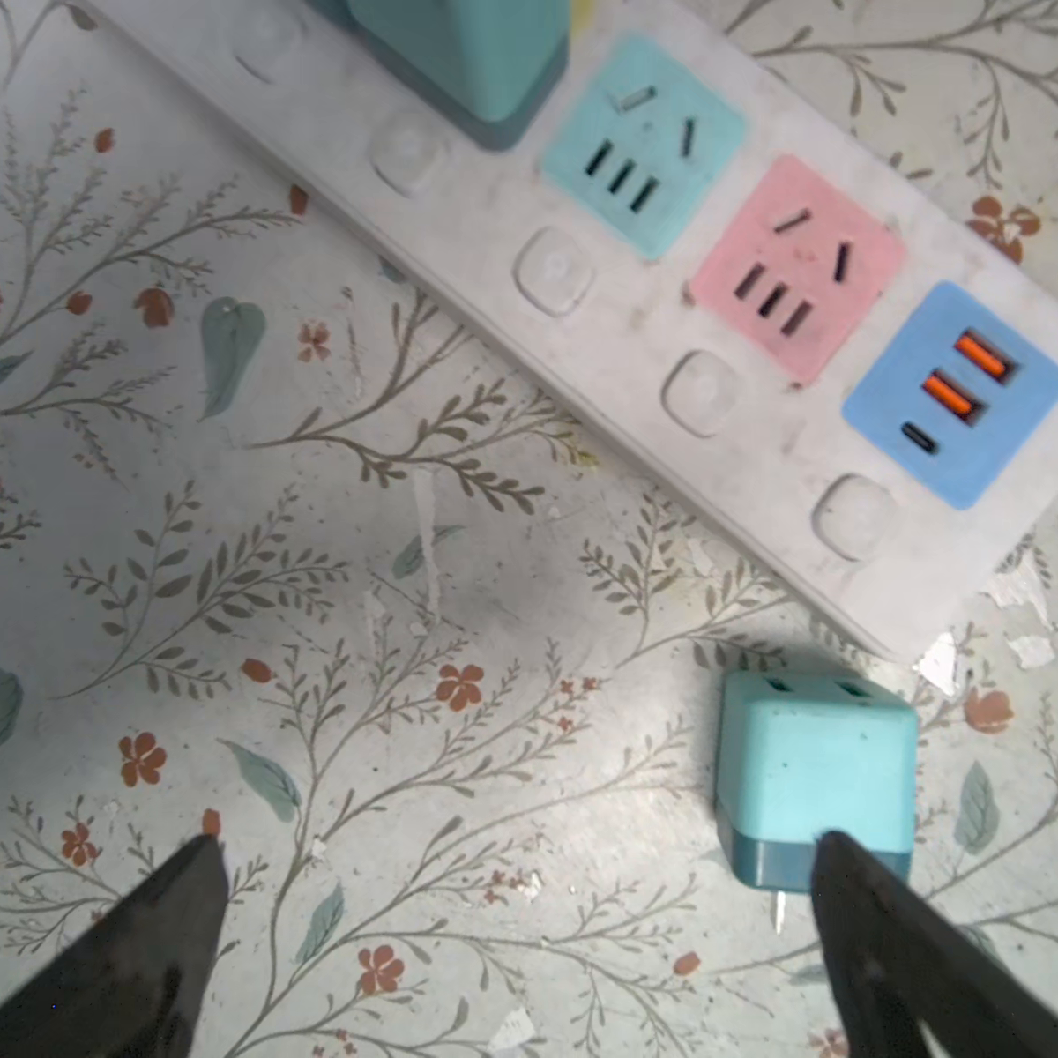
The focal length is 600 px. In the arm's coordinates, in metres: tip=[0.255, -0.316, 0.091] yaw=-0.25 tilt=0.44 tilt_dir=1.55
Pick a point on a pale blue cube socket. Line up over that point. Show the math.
Pale blue cube socket: pixel (818, 736)
Where the gripper would land: (540, 705)
Error right in the picture ≈ 0.067 m
Error up in the picture ≈ 0.003 m
Picture right, in the arm's axes = (cos(yaw), sin(yaw)) = (cos(-0.25), sin(-0.25)) = (0.969, -0.247)
Picture up, in the arm's axes = (-sin(yaw), cos(yaw)) = (0.247, 0.969)
Move = error right · picture right + error up · picture up = 0.067 · (0.969, -0.247) + 0.003 · (0.247, 0.969) = (0.066, -0.014) m
New position = tip + move = (0.255, -0.316) + (0.066, -0.014) = (0.321, -0.330) m
Length of the move = √(0.066² + (-0.014)²) = 0.067 m
Lined up before the move (within 0.02 m)? 0.067 ≥ 0.02, so no
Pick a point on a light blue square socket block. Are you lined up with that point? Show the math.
Light blue square socket block: pixel (624, 137)
Where the gripper would land: (540, 705)
Error right in the picture ≈ 0.022 m
Error up in the picture ≈ 0.129 m
Picture right, in the arm's axes = (cos(yaw), sin(yaw)) = (cos(-0.25), sin(-0.25)) = (0.969, -0.247)
Picture up, in the arm's axes = (-sin(yaw), cos(yaw)) = (0.247, 0.969)
Move = error right · picture right + error up · picture up = 0.022 · (0.969, -0.247) + 0.129 · (0.247, 0.969) = (0.053, 0.120) m
New position = tip + move = (0.255, -0.316) + (0.053, 0.120) = (0.308, -0.196) m
Length of the move = √(0.053² + 0.120²) = 0.131 m
Lined up (within 0.02 m)? 0.131 ≥ 0.02, so no
